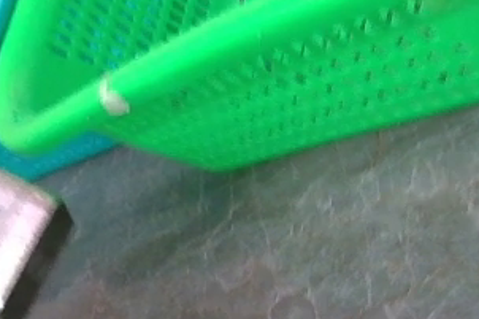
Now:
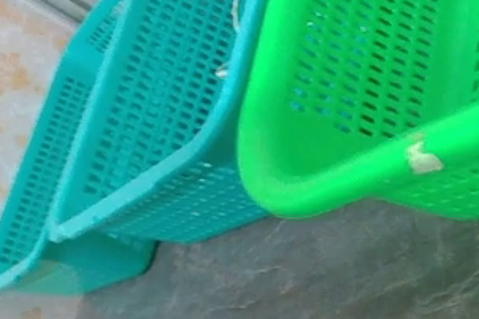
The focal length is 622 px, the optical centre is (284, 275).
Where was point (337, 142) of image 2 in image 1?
hidden
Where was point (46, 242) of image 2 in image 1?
out of view
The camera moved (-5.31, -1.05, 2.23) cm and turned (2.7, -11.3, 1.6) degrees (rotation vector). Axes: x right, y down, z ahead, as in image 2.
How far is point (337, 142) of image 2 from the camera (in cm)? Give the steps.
Same point in image 1: hidden, so can't triangulate
Estimated depth ≈ 27.7 cm
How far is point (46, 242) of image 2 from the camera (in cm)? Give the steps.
Same point in image 1: out of view, so can't triangulate
Estimated depth ≈ 47.8 cm
